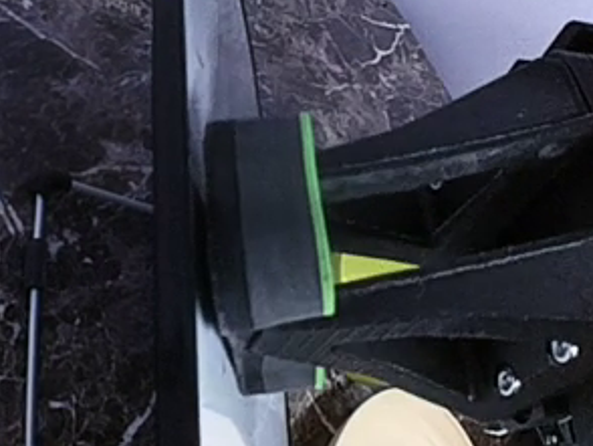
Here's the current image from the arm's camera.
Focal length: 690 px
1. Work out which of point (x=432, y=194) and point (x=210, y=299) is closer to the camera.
Point (x=210, y=299).
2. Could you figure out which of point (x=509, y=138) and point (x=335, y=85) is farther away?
Point (x=335, y=85).
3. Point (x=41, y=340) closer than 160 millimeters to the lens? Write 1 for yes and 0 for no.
0
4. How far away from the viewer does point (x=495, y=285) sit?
128 millimeters.
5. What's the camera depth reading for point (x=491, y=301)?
127 millimeters.
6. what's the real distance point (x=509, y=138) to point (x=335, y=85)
497 millimeters.
